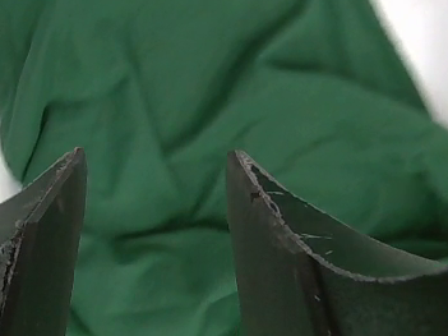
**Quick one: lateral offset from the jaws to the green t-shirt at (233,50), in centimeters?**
right 5.8 cm

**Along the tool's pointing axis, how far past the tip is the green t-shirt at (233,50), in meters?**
0.192 m

